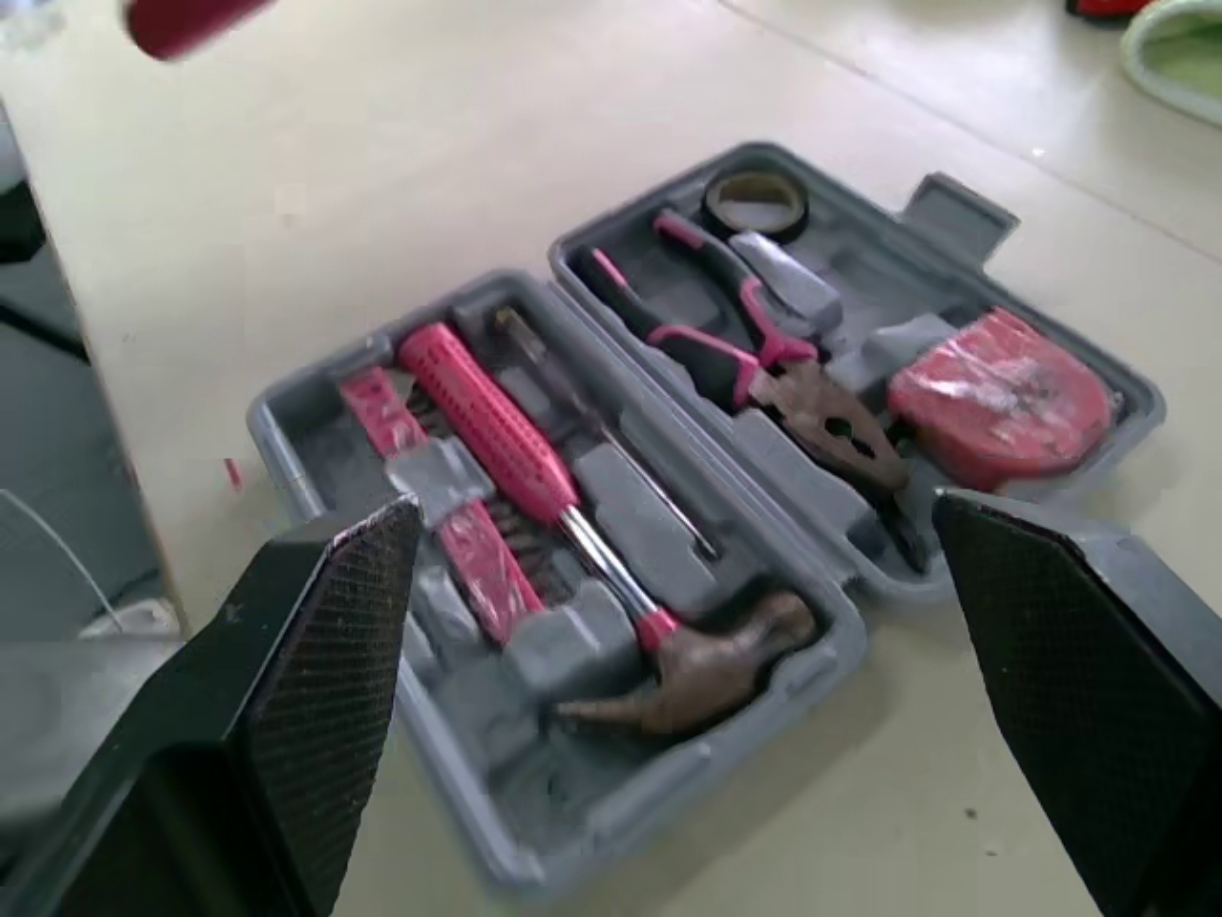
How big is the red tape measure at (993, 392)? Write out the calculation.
True size: about 5.8 cm
Edges: (945, 341), (1067, 472)
Size in the image = sqrt((1067 - 945)^2 + (472 - 341)^2) = 179 px
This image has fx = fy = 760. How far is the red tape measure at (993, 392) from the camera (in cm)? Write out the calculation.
Depth = focal length * true size / size in the image = 760 * 5.8 / 179 = 24.6 cm
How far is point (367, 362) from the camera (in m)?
0.283
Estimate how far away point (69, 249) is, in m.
0.382
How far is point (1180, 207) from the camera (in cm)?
30.1
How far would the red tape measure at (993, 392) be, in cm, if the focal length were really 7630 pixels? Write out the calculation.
Depth = focal length * true size / size in the image = 7630 * 5.8 / 179 = 247.2 cm
